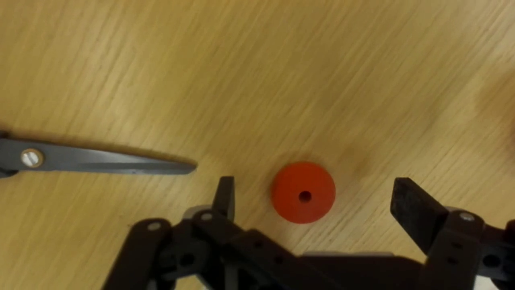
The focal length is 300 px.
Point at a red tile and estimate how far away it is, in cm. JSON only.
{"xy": [303, 189], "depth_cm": 16.5}
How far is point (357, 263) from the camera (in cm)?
9.2
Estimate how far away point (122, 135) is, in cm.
16.1
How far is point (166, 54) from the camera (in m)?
0.149
